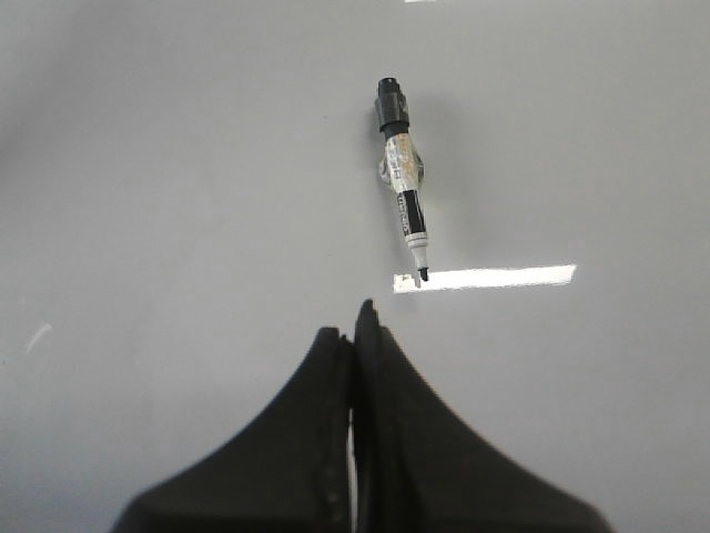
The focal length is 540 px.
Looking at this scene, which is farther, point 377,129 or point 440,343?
point 377,129

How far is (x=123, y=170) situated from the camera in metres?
0.38

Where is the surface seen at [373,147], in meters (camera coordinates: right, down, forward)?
(0.012, -0.066, 0.377)

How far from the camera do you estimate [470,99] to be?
382mm

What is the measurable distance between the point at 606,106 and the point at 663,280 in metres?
0.12

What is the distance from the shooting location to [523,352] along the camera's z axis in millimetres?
352

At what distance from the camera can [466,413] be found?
346 millimetres

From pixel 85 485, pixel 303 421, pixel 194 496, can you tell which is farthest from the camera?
pixel 85 485

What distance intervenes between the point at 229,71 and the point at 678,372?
360mm

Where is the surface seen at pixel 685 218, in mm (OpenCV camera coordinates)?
(219, -16, 365)

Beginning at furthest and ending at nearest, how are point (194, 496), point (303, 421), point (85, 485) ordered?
point (85, 485), point (303, 421), point (194, 496)

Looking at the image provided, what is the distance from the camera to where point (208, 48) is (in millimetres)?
390

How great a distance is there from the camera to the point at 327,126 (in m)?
0.38

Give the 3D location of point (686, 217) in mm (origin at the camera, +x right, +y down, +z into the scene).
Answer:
(220, -16, 365)

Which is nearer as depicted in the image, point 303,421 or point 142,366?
point 303,421

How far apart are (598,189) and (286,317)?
22.6 cm

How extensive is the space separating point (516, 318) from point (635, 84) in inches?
7.22

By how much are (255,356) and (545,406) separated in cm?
18.7

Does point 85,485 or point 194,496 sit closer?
point 194,496

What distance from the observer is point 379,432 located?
0.270ft

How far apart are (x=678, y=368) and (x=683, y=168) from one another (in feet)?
0.43

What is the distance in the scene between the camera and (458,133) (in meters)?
0.38

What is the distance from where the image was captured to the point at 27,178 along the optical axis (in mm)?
375
